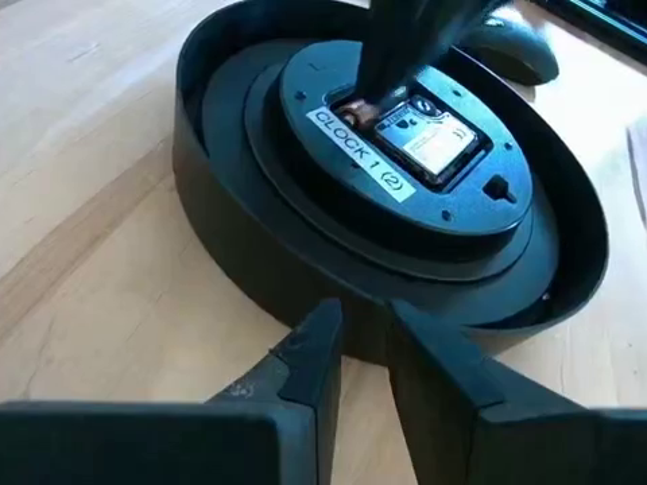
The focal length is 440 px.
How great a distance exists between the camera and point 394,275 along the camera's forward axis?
0.16 m

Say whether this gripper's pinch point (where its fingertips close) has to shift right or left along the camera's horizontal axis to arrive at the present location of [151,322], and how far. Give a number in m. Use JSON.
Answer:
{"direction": "left", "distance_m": 0.062}

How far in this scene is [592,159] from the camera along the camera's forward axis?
0.34m

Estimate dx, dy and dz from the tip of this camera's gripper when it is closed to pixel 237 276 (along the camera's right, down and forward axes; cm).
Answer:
(-3.8, -0.8, 4.4)

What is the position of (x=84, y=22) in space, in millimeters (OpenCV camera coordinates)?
(-117, -108, 210)

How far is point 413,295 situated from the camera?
0.502 feet

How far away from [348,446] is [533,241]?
4.99 inches

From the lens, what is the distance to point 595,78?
0.46 meters

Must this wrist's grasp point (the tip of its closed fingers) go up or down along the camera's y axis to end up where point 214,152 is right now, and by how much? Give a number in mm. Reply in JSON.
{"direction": "up", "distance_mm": 53}

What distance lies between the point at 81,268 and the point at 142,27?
0.15 metres

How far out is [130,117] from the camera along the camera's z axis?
0.18m

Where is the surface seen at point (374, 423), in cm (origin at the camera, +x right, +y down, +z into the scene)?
(1.7, 6.0, 14.4)

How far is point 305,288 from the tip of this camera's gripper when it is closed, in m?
0.03

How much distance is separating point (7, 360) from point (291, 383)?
96 mm

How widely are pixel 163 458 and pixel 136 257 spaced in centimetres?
12.4

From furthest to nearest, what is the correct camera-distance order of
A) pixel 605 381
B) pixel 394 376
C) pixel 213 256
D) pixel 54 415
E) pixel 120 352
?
1. pixel 605 381
2. pixel 213 256
3. pixel 120 352
4. pixel 394 376
5. pixel 54 415

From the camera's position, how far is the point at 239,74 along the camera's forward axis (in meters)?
0.19

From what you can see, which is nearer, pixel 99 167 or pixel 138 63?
pixel 99 167

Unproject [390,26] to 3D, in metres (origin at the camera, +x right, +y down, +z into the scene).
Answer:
(0.024, -0.080, 0.161)

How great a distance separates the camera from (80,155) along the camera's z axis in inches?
6.42

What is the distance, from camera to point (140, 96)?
194 millimetres

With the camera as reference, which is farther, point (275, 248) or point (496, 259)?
point (496, 259)

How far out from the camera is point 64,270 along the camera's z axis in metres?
0.14

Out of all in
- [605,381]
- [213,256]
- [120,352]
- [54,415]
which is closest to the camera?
[54,415]

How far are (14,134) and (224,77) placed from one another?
8.3 centimetres

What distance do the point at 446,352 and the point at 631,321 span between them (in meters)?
0.22

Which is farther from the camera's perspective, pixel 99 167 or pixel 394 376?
pixel 99 167
